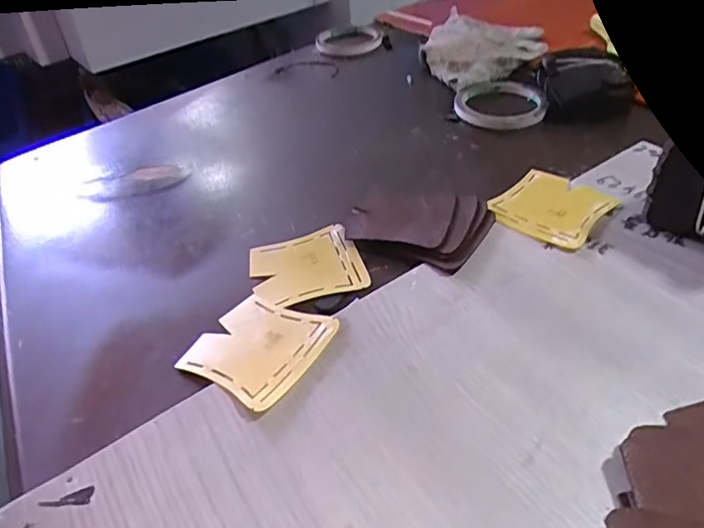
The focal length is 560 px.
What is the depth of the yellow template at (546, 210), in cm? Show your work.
Edges: (487, 207), (619, 201)
Actual size ≈ 10.2 cm
Size in pixels = sqrt((619 - 487)^2 + (207 - 201)^2) = 132 px
Depth = focal length * actual size / size in pixels = 560 * 10.2 / 132 = 43.3 cm
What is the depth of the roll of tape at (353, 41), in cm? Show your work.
Edges: (315, 41), (382, 41)
Actual size ≈ 8.7 cm
Size in pixels = 382 - 315 = 67 px
Depth = focal length * actual size / size in pixels = 560 * 8.7 / 67 = 72.7 cm
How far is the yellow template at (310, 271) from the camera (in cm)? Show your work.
Edges: (252, 290), (363, 261)
Actual size ≈ 8.2 cm
Size in pixels = sqrt((363 - 252)^2 + (290 - 261)^2) = 115 px
Depth = focal length * actual size / size in pixels = 560 * 8.2 / 115 = 39.9 cm
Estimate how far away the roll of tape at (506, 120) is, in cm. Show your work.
Edges: (453, 105), (548, 105)
Actual size ≈ 9.9 cm
Size in pixels = 548 - 453 = 95 px
Depth = focal length * actual size / size in pixels = 560 * 9.9 / 95 = 58.4 cm
